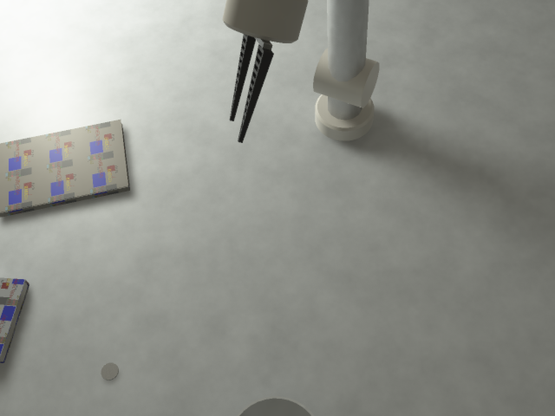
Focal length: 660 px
### How far is the coin located at (109, 371) from where the picture was taken?
[1] 458 millimeters
[2] 938 millimeters
[3] 223 millimeters
2

### Can you tell how far pixel (136, 412) is from the camera?
[1] 907 millimeters
[2] 287 millimeters
[3] 511 millimeters
[4] 1612 millimeters
1

### I need to know which of pixel (212, 6) and pixel (30, 328) is farther from the camera.
[1] pixel (212, 6)
[2] pixel (30, 328)
1

### If you measured straight from the coin located at (109, 371) to pixel (136, 412) with a ruler, what would you get?
[1] 73 millimeters
[2] 153 millimeters
1

